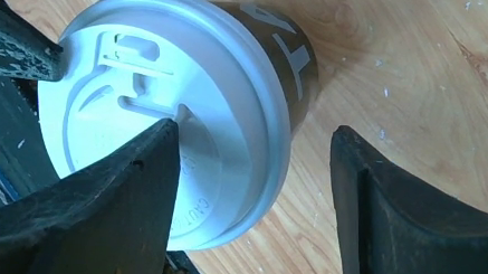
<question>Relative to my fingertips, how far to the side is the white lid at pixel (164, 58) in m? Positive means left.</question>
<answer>0.025</answer>
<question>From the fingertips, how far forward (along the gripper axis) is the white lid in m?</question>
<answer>0.007</answer>
